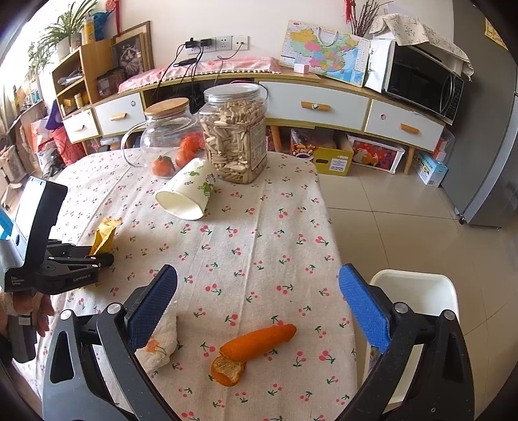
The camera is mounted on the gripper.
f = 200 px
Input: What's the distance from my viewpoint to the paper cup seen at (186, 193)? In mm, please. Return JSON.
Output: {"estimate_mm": 240}
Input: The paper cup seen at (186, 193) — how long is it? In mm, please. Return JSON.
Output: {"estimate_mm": 94}
